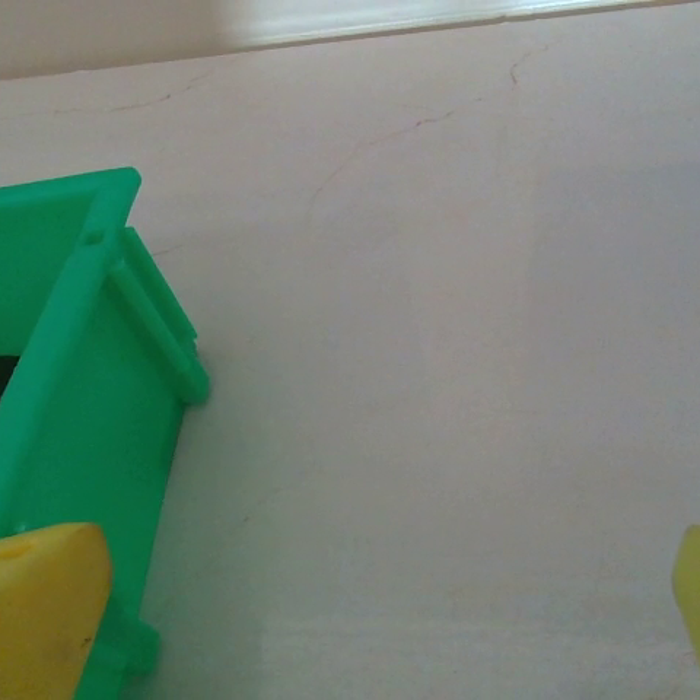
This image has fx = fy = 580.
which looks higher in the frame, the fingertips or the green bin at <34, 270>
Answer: The green bin at <34, 270>
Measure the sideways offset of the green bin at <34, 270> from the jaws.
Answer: Left by 12 centimetres
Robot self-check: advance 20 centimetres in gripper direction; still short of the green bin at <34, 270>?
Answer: Nope
